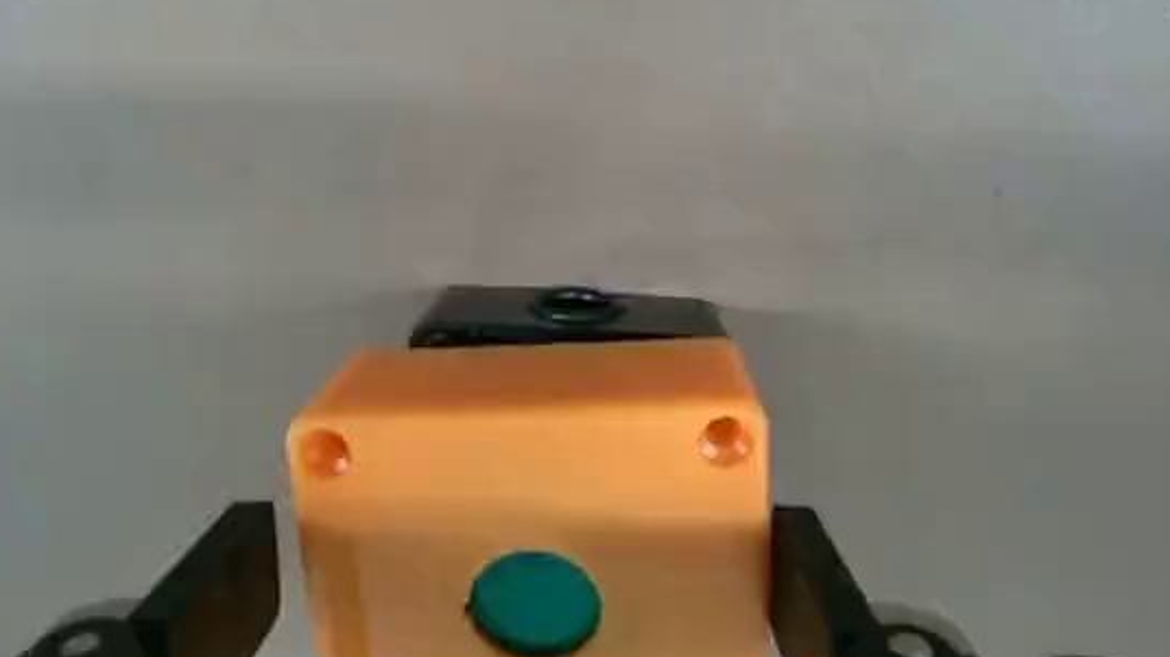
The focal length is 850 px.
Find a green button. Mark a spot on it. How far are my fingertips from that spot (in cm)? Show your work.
Where the fingertips would meet: pixel (528, 518), depth: about 15.6 cm
Green button: pixel (533, 603), depth: about 13.4 cm
Forward = object depth - fingertip depth = 13.4 - 15.6 = -2.2 cm
Right of the fingertips: about 0.2 cm
Down from the fingertips: about 0.6 cm
Straight-line distance = sqrt(forward^2 + right^2 + down^2) = sqrt((-2.2)^2 + 0.2^2 + 0.6^2) = 2.3 cm
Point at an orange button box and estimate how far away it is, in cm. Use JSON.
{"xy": [533, 546], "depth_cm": 13.2}
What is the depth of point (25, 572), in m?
0.231
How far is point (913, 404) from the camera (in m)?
0.212
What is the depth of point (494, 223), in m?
0.207
